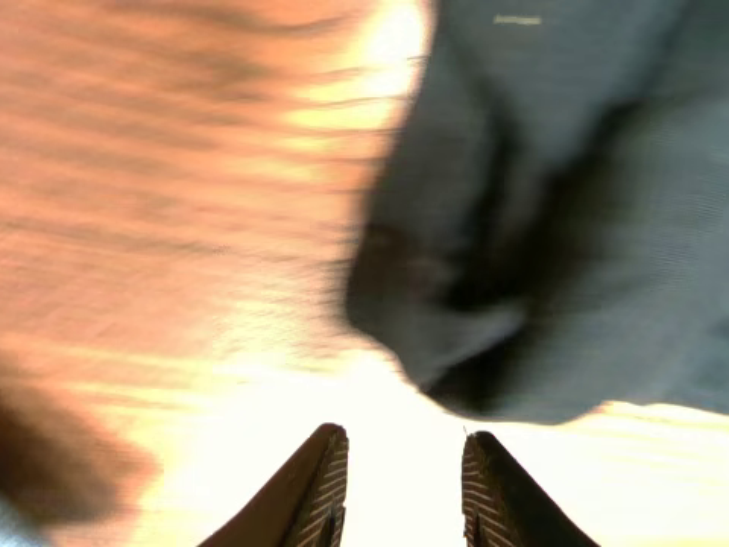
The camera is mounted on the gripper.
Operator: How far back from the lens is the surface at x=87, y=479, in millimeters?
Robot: 180 mm
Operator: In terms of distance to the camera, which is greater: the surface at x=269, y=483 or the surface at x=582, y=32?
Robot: the surface at x=582, y=32
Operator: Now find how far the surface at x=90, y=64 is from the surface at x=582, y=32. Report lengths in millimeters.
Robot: 114 mm
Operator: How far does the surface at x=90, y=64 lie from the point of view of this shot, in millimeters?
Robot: 117 mm
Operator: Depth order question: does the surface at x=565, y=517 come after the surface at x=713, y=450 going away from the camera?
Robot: no
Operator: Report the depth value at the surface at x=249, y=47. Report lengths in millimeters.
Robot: 115 mm
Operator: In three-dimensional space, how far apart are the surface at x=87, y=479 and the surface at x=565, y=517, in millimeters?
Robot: 176 mm
